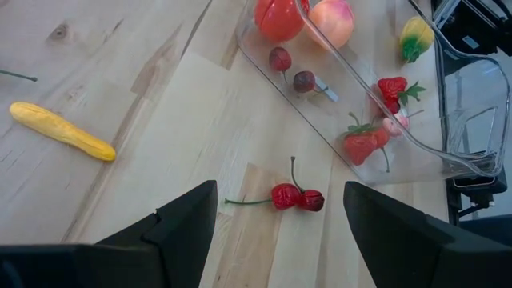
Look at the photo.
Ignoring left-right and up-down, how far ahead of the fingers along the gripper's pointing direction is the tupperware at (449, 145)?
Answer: Something like 26 cm.
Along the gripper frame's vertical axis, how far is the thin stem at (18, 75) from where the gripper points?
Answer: That's 4 cm up, gripper frame.
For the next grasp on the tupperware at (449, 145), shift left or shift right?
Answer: It's right for the tupperware at (449, 145).
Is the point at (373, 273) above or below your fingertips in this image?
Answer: In the image, the point at (373, 273) is below the fingertips.
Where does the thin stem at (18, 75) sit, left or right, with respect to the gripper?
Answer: Confirmed: left.
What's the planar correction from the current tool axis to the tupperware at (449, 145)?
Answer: It's 27 cm right and 7 cm down.
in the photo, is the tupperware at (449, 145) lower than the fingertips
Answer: No.
